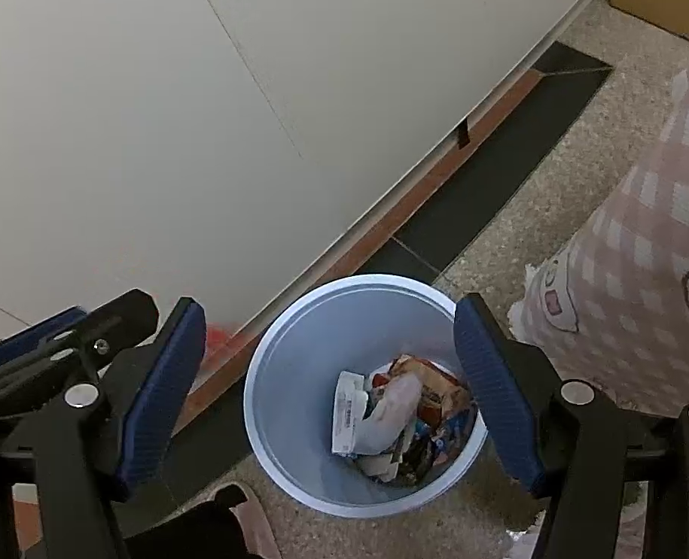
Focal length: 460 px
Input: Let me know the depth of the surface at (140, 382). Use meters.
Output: About 0.083 m.
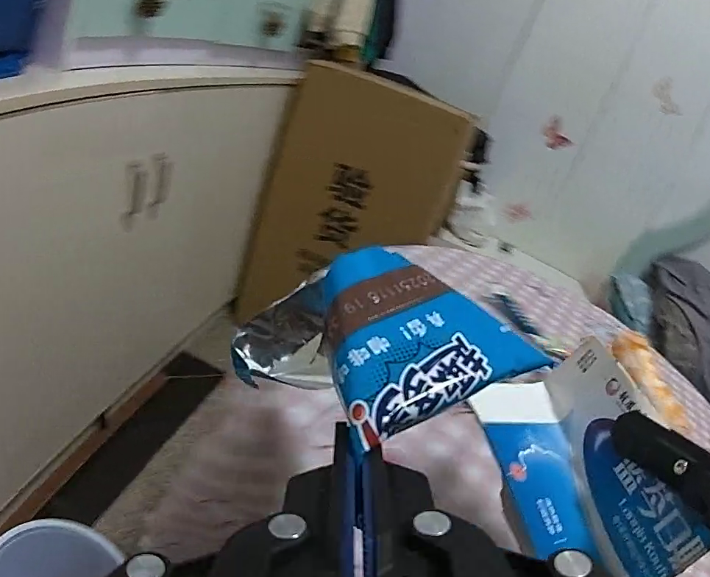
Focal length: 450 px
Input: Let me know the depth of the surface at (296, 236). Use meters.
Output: About 1.228 m.
